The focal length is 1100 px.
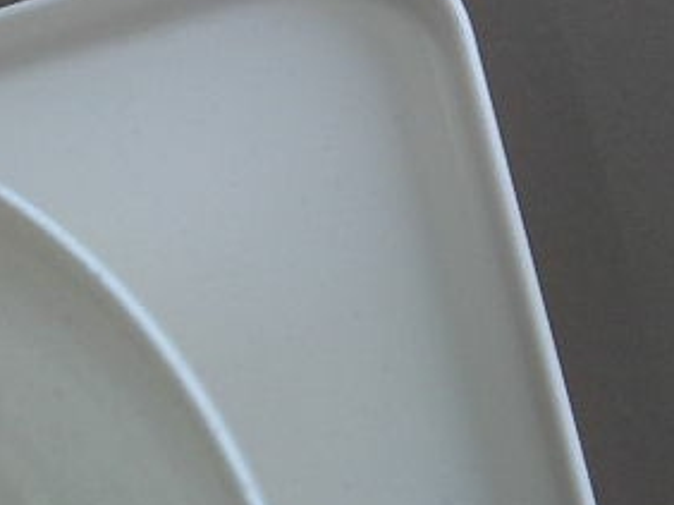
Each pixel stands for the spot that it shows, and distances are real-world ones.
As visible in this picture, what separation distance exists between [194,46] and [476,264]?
7.8cm

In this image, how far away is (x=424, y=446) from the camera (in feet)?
0.75

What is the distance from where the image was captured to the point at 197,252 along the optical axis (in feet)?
0.78

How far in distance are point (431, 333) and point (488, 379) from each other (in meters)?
0.01

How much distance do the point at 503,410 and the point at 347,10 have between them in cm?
8.9

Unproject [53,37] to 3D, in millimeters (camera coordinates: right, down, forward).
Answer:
(-66, -50, 250)

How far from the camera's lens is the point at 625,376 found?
225 mm

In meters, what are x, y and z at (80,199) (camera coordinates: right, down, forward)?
(-0.058, -0.012, 0.244)

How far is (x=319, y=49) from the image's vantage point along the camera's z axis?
23.8cm

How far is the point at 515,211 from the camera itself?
0.739 feet

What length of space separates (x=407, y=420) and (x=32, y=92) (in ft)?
0.37

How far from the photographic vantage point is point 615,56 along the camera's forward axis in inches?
9.04

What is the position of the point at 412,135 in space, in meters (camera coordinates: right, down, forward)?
(0.016, -0.025, 0.233)

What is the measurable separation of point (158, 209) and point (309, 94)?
0.04 metres

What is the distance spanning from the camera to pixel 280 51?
0.24 meters

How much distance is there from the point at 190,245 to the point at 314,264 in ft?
0.09

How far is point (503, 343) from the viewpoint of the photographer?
0.742 feet

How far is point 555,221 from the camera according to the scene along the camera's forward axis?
22.9 cm
